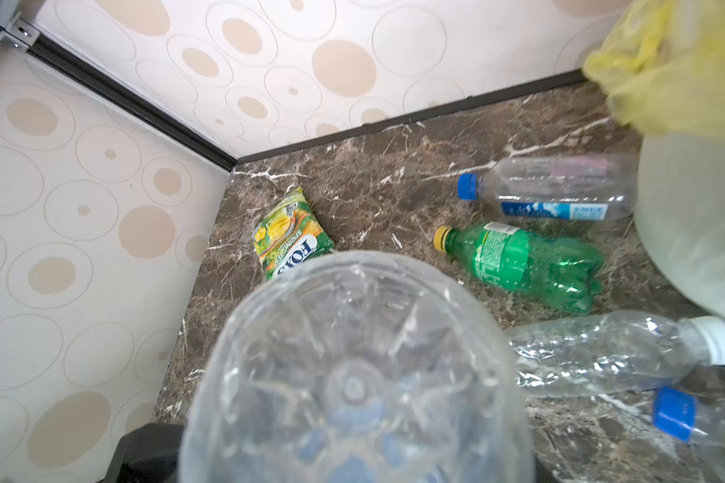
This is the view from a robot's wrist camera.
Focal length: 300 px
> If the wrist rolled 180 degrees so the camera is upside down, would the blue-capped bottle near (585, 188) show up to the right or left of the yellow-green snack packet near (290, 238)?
left
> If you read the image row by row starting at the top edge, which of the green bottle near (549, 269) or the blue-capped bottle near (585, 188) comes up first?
the blue-capped bottle
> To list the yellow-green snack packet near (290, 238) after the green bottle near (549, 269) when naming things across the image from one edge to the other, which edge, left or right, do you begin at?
right
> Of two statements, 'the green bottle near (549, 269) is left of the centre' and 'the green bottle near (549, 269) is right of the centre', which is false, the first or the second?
the first
